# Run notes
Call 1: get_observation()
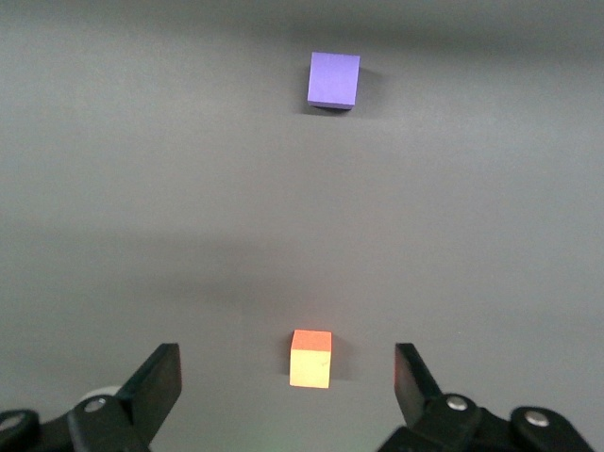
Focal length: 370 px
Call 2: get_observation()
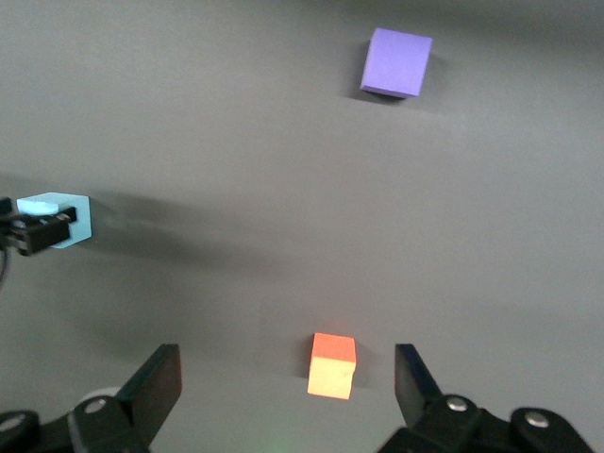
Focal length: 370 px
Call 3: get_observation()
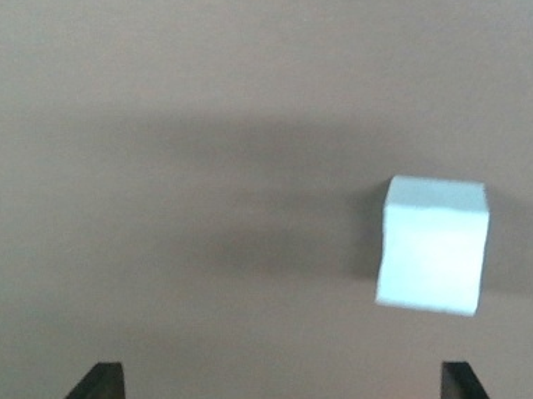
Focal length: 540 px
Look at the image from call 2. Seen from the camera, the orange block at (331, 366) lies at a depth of 51 cm.
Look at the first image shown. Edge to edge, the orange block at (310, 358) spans 6 cm.
